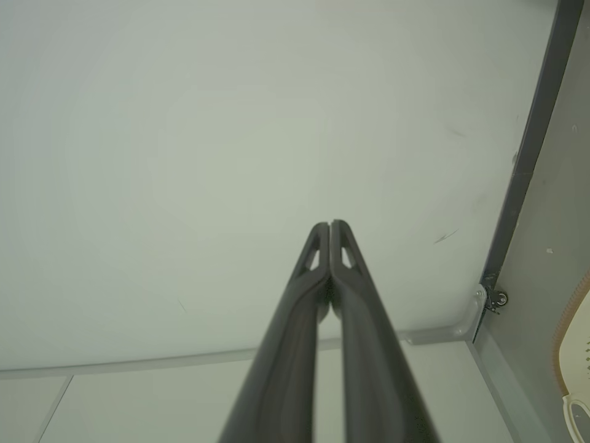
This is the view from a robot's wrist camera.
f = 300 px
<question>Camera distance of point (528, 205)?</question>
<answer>Looks like 60.8 cm.</answer>
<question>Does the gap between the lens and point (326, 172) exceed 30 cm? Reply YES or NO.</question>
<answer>YES</answer>
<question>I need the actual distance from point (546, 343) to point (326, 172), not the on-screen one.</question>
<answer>Best guess: 58.3 cm.</answer>
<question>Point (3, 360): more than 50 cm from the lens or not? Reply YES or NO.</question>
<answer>YES</answer>
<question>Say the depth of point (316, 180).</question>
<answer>59.3 cm.</answer>
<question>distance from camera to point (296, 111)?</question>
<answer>About 51.5 cm.</answer>
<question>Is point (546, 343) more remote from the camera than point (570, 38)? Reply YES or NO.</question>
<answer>YES</answer>
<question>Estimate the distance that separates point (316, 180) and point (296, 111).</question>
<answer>It comes to 13.8 cm.</answer>
